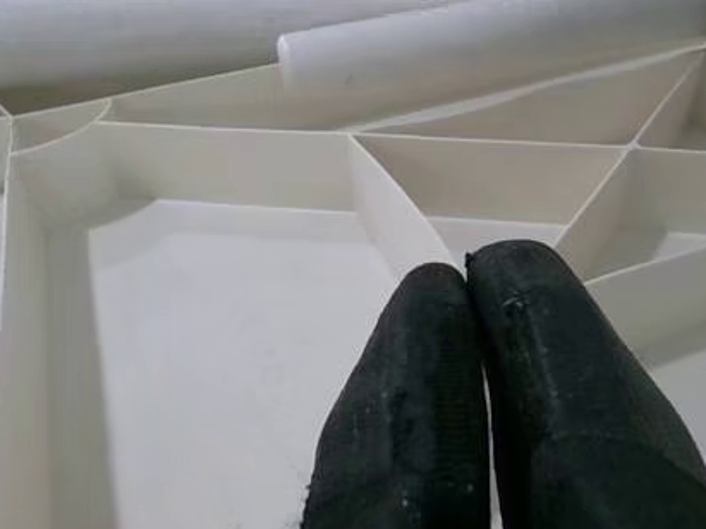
### Depth of the spot at <98, 397> from the viewer? Use millimeters.
About 214 millimeters.

### Depth of the spot at <418, 43> from the viewer? Use millimeters.
About 272 millimeters.

### Depth of the spot at <335, 93> from the viewer? Use millimeters.
About 283 millimeters.

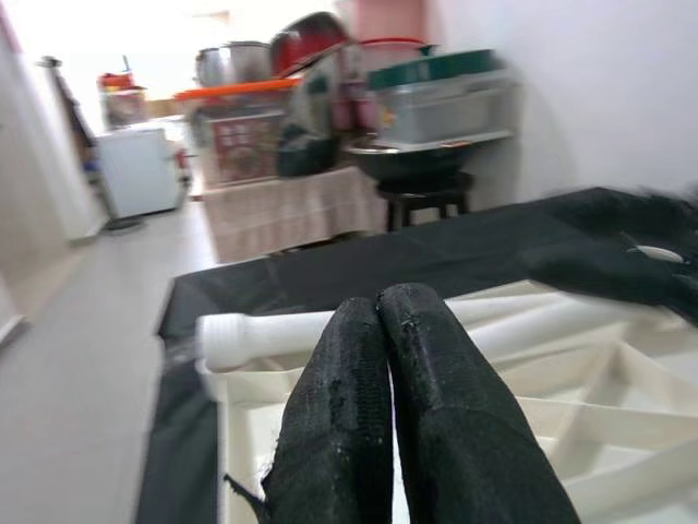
### Depth of the spot at <213, 298> from the viewer? Use millimeters.
About 652 millimeters.

### Depth of the spot at <253, 129> from the viewer? Use millimeters.
About 1311 millimeters.

### Depth of the spot at <137, 502> from the viewer? Use millimeters.
About 332 millimeters.

